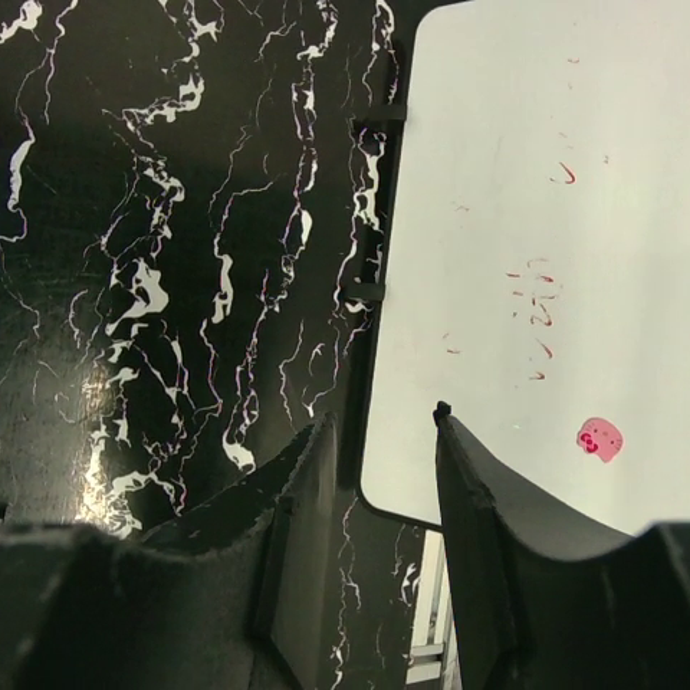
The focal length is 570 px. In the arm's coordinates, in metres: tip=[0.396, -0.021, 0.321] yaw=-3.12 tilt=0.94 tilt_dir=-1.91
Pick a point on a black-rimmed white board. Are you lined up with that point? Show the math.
Black-rimmed white board: pixel (615, 183)
Going straight down, the gripper lands at: (213, 374)
Offset right in the image ≈ 0.242 m
Offset up in the image ≈ 0.129 m
Image right, in the arm's axes = (cos(yaw), sin(yaw)) = (cos(-3.12), sin(-3.12)) = (-1.000, -0.022)
Image up, in the arm's axes = (-sin(yaw), cos(yaw)) = (0.022, -1.000)
Move = offset right × image right + offset up × image up = 0.242 × (-1.000, -0.022) + 0.129 × (0.022, -1.000) = (-0.239, -0.134) m
Goal = tip + move = (0.396, -0.021) + (-0.239, -0.134) = (0.157, -0.155) m
Length of the move = √((-0.239)² + (-0.134)²) = 0.274 m
Lined up (within 0.02 m)? 0.274 ≥ 0.02, so no
